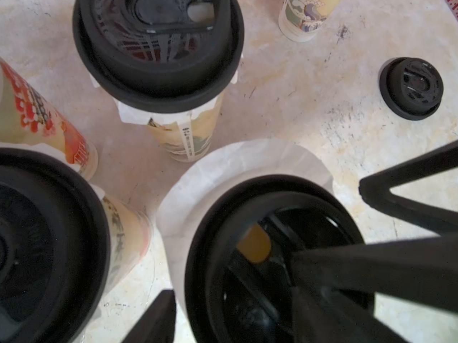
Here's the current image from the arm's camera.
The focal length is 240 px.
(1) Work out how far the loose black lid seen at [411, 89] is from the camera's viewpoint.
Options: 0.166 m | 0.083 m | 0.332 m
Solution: 0.332 m
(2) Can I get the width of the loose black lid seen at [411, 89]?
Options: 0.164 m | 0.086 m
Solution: 0.086 m
